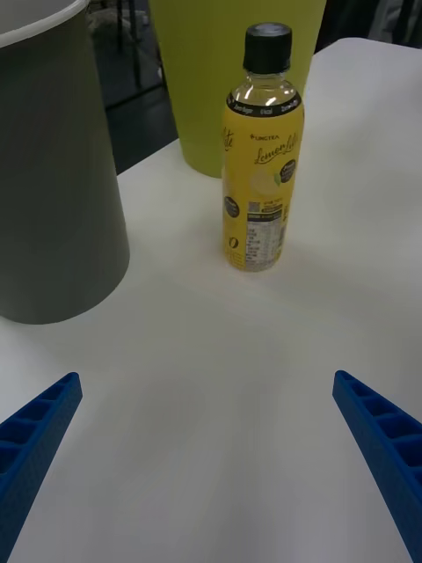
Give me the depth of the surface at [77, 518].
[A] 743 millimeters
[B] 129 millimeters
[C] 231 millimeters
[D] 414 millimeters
C
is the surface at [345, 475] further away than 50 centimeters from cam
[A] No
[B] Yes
A
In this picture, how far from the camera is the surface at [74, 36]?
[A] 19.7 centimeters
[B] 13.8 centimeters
A
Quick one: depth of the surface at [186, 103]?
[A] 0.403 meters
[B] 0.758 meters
A
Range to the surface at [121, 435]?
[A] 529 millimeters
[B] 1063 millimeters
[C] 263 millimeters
C
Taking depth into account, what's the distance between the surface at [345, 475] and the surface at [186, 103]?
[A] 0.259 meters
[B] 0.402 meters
B
